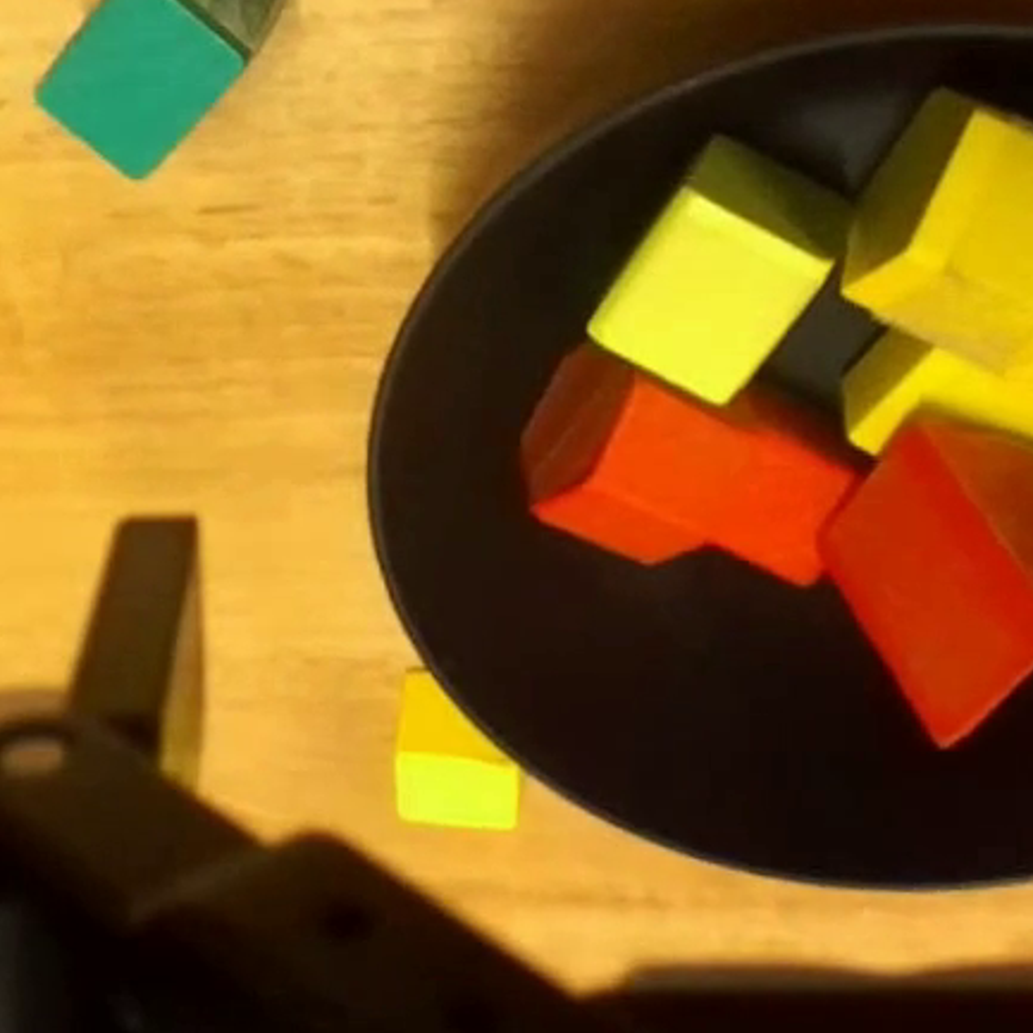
Q: Which is smaller in real life, the red block seen at (x=976, y=530) or the green block seen at (x=149, y=65)?
A: green block
Q: Vertical direction only, in the image: which way is the green block seen at (x=149, y=65) from the red block seen at (x=976, y=530), up or down?
A: up
Q: Is the red block seen at (x=976, y=530) on the right-hand or left-hand side of the green block seen at (x=149, y=65) in this picture?
A: right
Q: Can you tell me if the black bowl seen at (x=681, y=685) is right or left of the green block seen at (x=149, y=65) in this shot?
A: right
Q: Against the green block seen at (x=149, y=65), is the little yellow block seen at (x=1019, y=244) positioned right or left in this shot?
A: right
Q: To get to the little yellow block seen at (x=1019, y=244), does the black bowl seen at (x=681, y=685) need to travel up or down in the frame?
A: up
